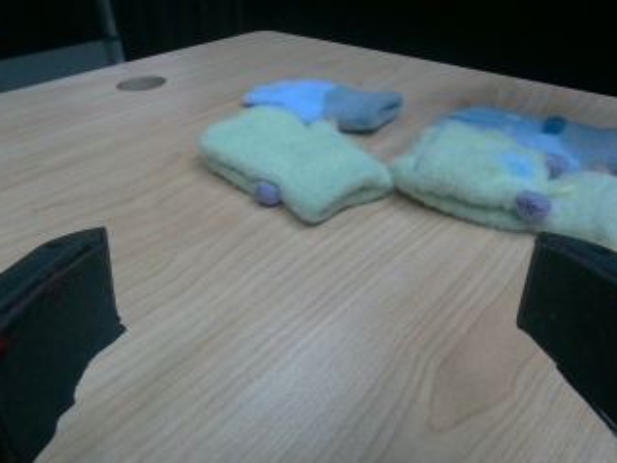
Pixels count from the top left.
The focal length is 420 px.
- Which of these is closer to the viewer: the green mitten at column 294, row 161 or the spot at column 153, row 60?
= green mitten at column 294, row 161
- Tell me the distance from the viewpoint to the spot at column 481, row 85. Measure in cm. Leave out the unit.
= 40.0
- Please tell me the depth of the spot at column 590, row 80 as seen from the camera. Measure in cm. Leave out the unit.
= 47.5
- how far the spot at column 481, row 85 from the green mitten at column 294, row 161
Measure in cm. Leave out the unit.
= 25.3
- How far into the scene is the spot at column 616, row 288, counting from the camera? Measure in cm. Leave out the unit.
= 7.1
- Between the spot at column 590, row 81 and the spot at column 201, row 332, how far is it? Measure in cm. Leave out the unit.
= 51.1
